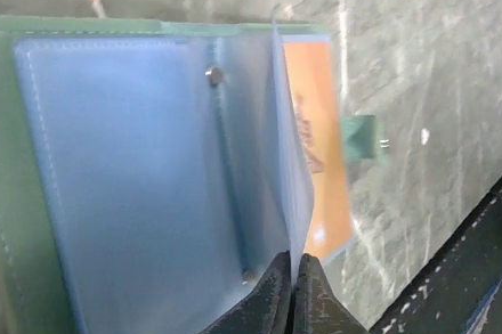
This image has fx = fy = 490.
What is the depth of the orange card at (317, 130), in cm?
21.0
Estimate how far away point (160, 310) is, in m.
0.160
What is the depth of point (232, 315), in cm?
9.5
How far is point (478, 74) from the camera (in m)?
0.359
